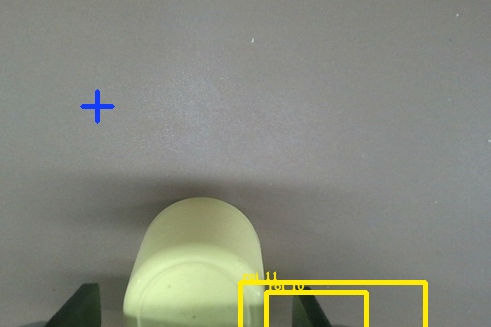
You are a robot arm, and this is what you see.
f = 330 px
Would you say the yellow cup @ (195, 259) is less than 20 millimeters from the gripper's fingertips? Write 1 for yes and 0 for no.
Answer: 0
